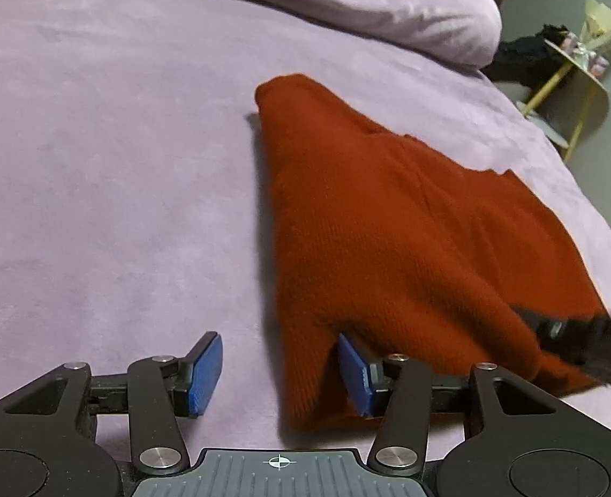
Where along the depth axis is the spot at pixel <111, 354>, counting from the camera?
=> 15.6 centimetres
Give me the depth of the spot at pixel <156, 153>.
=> 25.6 centimetres
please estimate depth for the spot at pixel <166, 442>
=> 6.5 centimetres
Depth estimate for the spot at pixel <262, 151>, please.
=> 29.9 centimetres
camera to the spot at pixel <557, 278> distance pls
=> 30.6 centimetres
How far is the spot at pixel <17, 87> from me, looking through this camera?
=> 25.1 centimetres
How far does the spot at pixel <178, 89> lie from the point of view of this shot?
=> 32.0 centimetres
